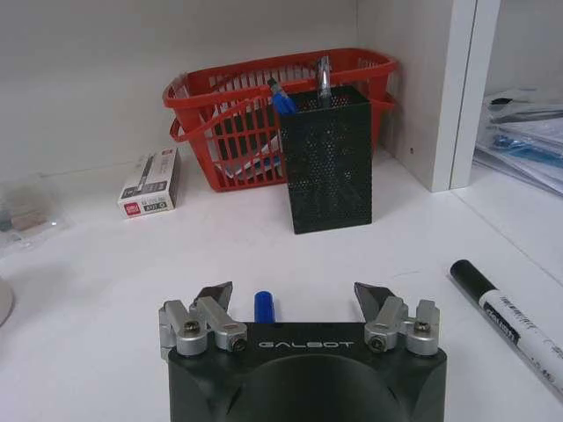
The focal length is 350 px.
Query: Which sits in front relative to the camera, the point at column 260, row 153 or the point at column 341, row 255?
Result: The point at column 341, row 255
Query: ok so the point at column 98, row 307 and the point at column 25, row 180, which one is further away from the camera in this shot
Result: The point at column 25, row 180
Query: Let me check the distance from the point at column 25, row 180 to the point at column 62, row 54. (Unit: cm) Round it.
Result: Approx. 19 centimeters
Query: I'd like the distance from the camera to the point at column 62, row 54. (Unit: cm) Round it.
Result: Approx. 46 centimeters
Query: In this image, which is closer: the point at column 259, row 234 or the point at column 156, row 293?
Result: The point at column 156, row 293
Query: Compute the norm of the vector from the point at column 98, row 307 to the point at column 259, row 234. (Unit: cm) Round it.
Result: Approx. 15 centimeters
